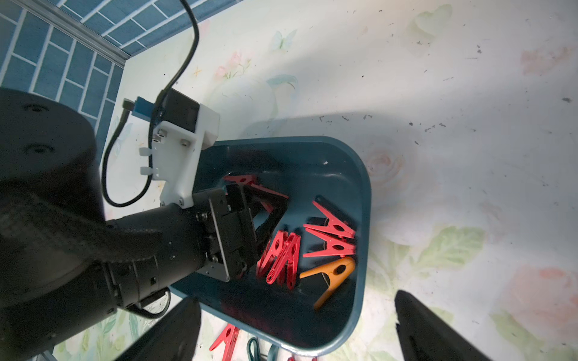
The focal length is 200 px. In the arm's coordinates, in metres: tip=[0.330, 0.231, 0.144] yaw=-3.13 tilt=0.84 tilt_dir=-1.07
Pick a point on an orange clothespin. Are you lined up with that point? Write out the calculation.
Orange clothespin: at (330, 268)
Going straight down, the gripper lands at: (349, 272)
Error right in the picture ≈ -0.019 m
Error up in the picture ≈ 0.002 m
Picture right, in the arm's axes = (cos(yaw), sin(yaw)) = (cos(-3.13), sin(-3.13)) = (-1.000, -0.012)
Picture up, in the arm's axes = (-sin(yaw), cos(yaw)) = (0.012, -1.000)
Move = error right · picture right + error up · picture up = -0.019 · (-1.000, -0.012) + 0.002 · (0.012, -1.000) = (0.019, -0.002) m
New position = tip + move = (0.330, 0.231) + (0.019, -0.002) = (0.349, 0.229) m
Distance to move = √(0.019² + (-0.002)²) = 0.019 m
Lined up (within 0.02 m)? 0.019 < 0.02, so yes
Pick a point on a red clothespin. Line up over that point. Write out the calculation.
Red clothespin: at (229, 334)
Going straight down, the gripper lands at: (349, 272)
Error right in the picture ≈ -0.147 m
Error up in the picture ≈ -0.075 m
Picture right, in the arm's axes = (cos(yaw), sin(yaw)) = (cos(-3.13), sin(-3.13)) = (-1.000, -0.012)
Picture up, in the arm's axes = (-sin(yaw), cos(yaw)) = (0.012, -1.000)
Move = error right · picture right + error up · picture up = -0.147 · (-1.000, -0.012) + (-0.075) · (0.012, -1.000) = (0.146, 0.077) m
New position = tip + move = (0.330, 0.231) + (0.146, 0.077) = (0.476, 0.308) m
Distance to move = √(0.146² + 0.077²) = 0.165 m
Already lined up (within 0.02 m)? 0.165 ≥ 0.02, so no
